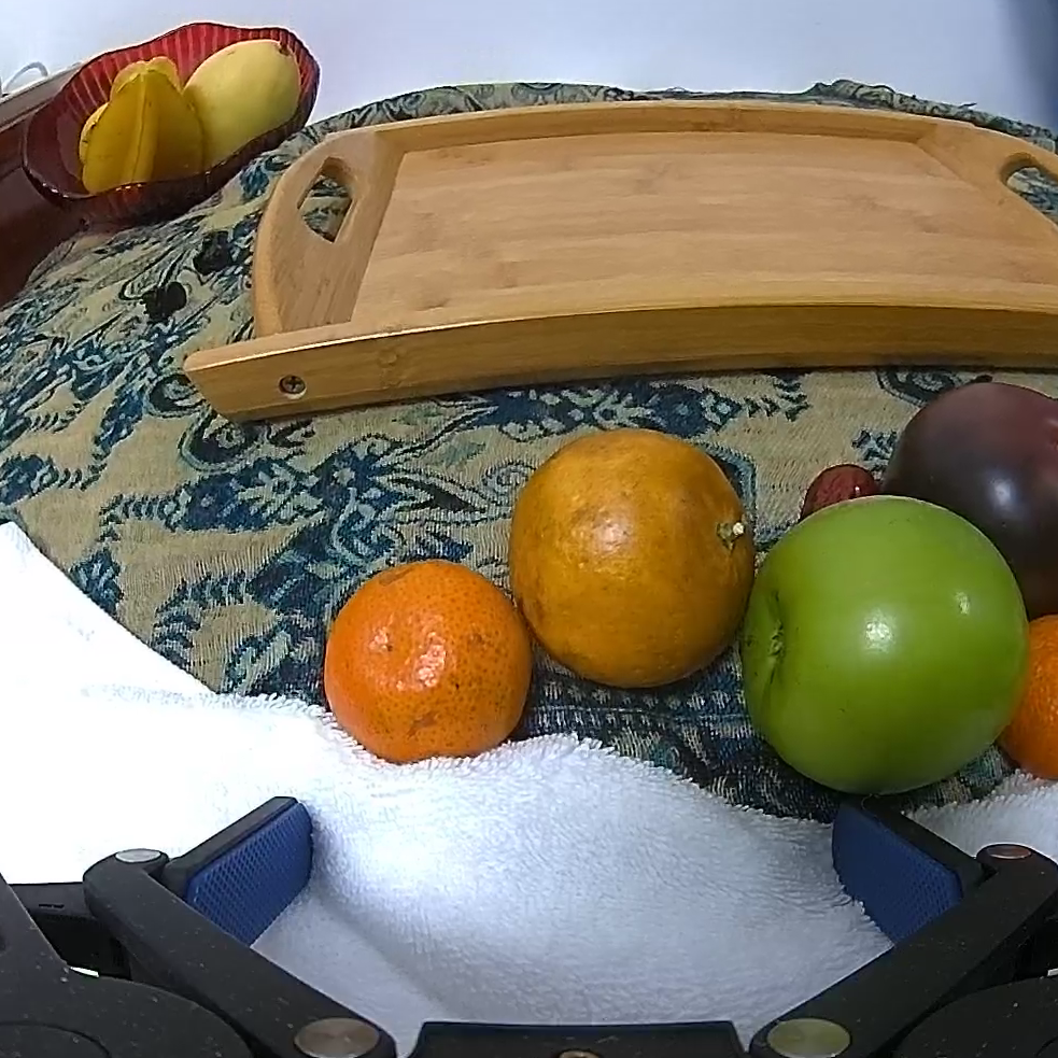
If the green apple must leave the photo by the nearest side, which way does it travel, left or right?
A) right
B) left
A)
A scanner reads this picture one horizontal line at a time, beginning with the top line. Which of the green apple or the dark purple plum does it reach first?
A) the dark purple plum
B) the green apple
A)
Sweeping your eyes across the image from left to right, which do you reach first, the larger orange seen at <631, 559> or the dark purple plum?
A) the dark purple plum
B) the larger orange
B)
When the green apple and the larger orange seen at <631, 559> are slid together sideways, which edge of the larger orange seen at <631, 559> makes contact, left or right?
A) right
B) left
A)
